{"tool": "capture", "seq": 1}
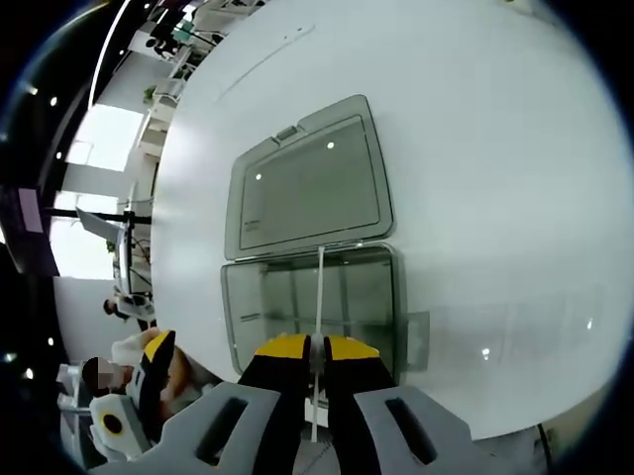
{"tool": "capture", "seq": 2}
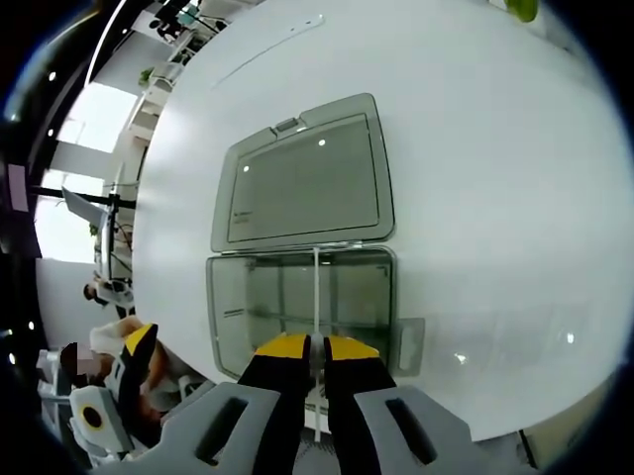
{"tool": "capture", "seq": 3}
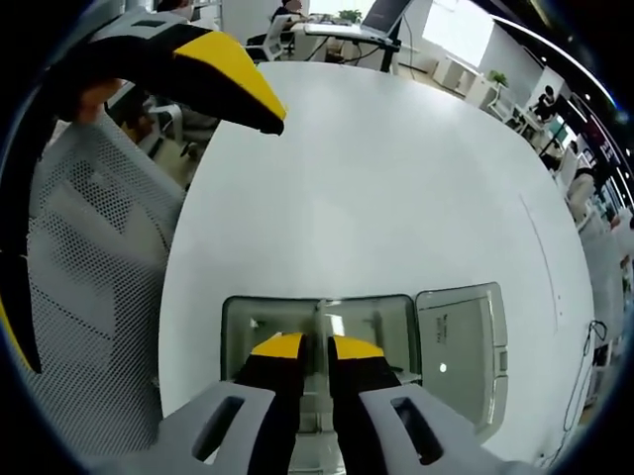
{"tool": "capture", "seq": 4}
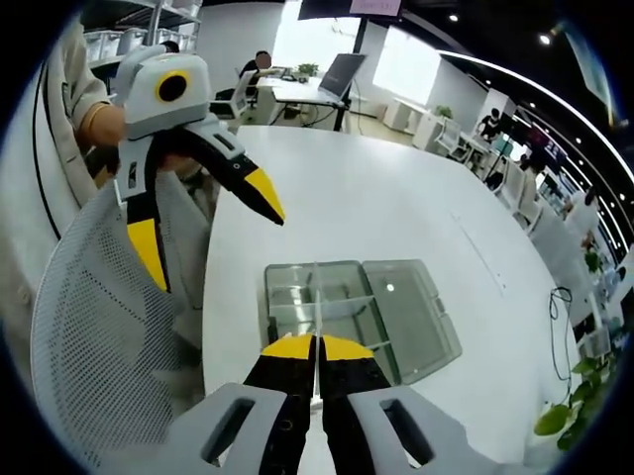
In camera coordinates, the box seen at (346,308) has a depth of 230 millimetres.
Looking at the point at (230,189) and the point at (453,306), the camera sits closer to the point at (230,189).
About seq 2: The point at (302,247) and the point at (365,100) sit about 122 millimetres from each other.
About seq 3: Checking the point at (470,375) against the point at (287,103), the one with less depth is the point at (470,375).
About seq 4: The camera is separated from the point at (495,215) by 612 millimetres.
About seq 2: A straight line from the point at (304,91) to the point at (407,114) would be 127 millimetres long.
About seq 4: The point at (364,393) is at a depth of 54 millimetres.
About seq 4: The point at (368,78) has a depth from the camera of 3576 millimetres.
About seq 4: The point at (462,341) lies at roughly 246 millimetres from the camera.
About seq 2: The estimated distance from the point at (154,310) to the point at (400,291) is 529 millimetres.
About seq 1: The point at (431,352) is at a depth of 124 millimetres.
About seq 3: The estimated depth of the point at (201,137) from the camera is 845 millimetres.
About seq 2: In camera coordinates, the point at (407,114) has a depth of 144 millimetres.
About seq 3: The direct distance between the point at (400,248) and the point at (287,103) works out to 292 millimetres.
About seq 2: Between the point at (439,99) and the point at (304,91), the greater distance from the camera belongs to the point at (304,91).
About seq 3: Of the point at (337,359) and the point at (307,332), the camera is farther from the point at (307,332).
